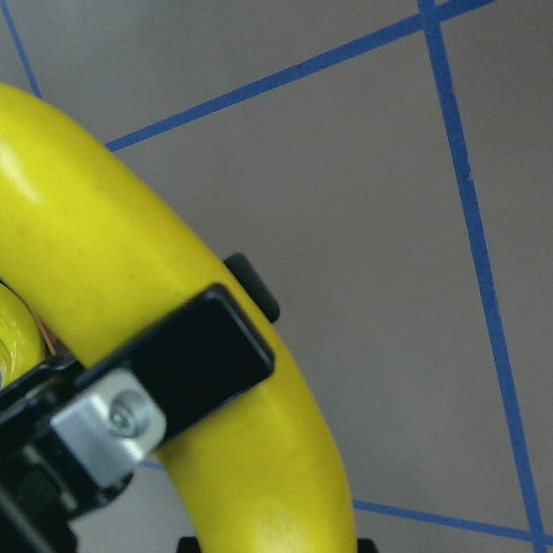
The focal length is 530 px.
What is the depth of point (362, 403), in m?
0.47
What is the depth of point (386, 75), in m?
0.36
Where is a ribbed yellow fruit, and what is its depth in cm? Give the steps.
Pixel: (76, 235)
Endpoints: (79, 358), (214, 256)
Size in the image = √((214 − 79)² + (358 − 256)²) = 169 px
True size ≈ 3.7 cm
Distance = focal length × true size / size in the image = 530 × 3.7 / 169 = 11.6 cm
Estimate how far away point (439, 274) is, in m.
0.39
